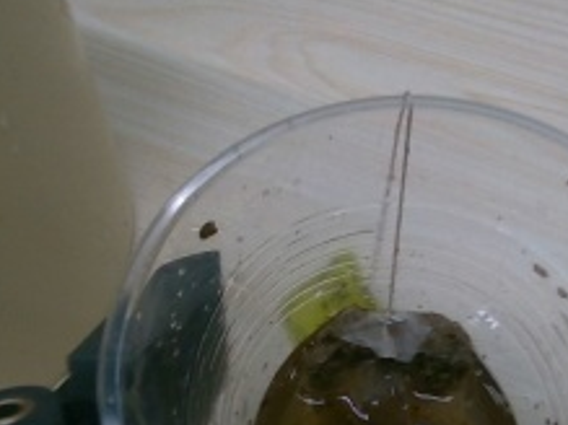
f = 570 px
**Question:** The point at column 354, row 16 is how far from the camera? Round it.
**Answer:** The point at column 354, row 16 sits about 24 centimetres away.

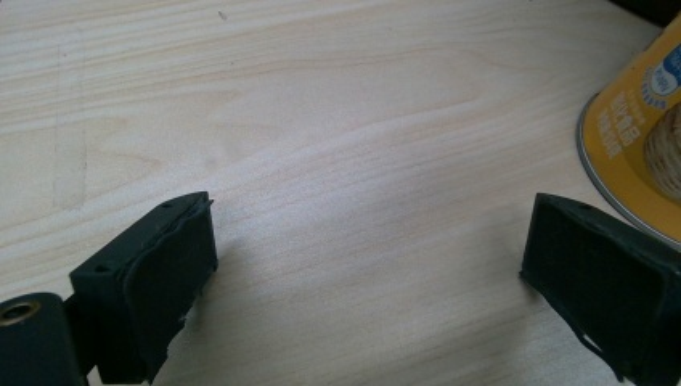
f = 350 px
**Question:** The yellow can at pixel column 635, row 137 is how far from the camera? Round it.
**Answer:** The yellow can at pixel column 635, row 137 sits about 10 centimetres away.

